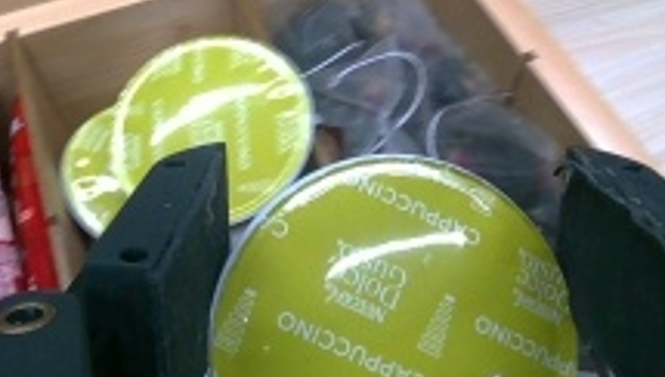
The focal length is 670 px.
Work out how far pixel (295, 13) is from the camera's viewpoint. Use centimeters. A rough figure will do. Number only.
22
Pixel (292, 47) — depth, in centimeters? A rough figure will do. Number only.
21
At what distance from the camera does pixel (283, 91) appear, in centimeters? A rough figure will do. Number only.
17
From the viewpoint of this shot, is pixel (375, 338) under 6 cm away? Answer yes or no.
No.
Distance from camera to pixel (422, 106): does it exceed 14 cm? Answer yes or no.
Yes.
